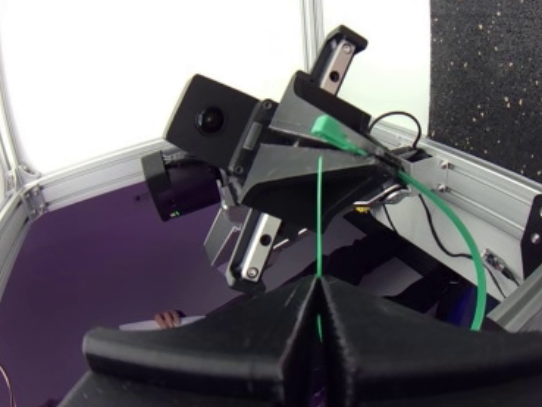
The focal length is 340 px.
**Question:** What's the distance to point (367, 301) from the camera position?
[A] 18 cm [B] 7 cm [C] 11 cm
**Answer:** [B] 7 cm

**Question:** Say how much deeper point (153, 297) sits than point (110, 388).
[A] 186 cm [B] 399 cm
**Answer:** [A] 186 cm

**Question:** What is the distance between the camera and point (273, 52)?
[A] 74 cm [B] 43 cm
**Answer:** [A] 74 cm

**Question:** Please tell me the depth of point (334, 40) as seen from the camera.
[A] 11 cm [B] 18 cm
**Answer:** [B] 18 cm

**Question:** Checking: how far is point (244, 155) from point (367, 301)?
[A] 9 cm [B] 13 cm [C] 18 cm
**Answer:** [B] 13 cm

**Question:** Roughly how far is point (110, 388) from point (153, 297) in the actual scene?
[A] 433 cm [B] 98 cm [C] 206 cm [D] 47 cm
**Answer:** [C] 206 cm

